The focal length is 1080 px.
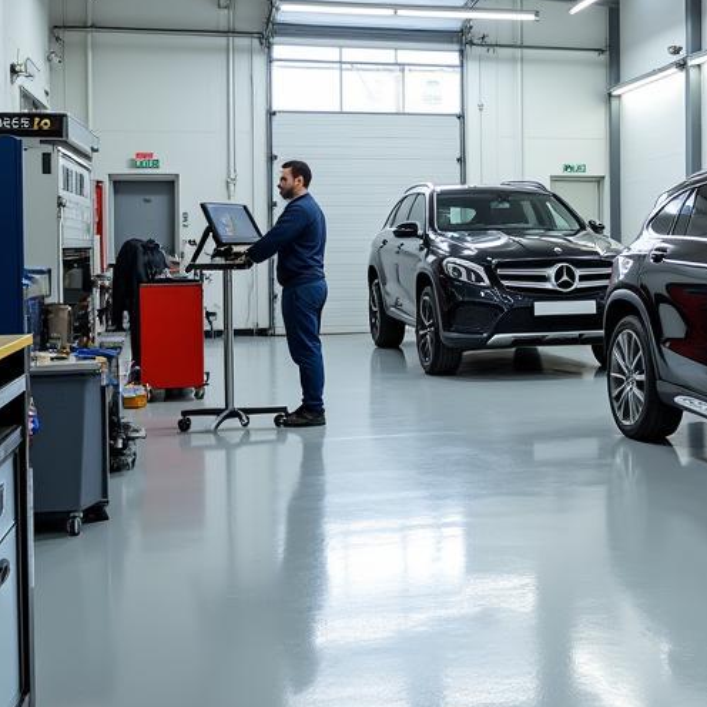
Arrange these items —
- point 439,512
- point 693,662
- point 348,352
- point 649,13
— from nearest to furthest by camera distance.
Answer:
point 693,662, point 439,512, point 348,352, point 649,13

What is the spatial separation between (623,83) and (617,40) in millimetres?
890

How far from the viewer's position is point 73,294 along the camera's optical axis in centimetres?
806

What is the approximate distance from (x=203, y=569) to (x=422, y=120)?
12.4m

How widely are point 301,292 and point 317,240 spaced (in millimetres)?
346

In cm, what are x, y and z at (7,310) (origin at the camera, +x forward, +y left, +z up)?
(375, 113, 15)

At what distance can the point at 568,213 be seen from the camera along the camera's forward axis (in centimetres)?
965

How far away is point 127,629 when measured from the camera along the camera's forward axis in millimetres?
3421

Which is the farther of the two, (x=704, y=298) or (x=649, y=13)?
(x=649, y=13)

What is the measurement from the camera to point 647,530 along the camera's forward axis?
13.8ft

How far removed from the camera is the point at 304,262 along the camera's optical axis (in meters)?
6.81

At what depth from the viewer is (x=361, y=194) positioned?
1550 cm

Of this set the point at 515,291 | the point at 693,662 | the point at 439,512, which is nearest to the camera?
the point at 693,662

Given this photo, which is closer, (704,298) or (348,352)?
(704,298)

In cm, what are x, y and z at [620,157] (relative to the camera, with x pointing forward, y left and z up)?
(1580, -402, 295)

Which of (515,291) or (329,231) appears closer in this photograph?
(515,291)

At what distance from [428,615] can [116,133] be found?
503 inches

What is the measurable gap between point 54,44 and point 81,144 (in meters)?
7.10

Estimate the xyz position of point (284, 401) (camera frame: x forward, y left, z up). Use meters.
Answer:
(8.20, 0.50, -0.35)

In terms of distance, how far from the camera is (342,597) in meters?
3.63

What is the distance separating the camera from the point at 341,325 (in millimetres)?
15395

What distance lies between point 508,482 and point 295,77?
11.2 m

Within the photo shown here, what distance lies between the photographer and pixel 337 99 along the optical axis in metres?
15.5
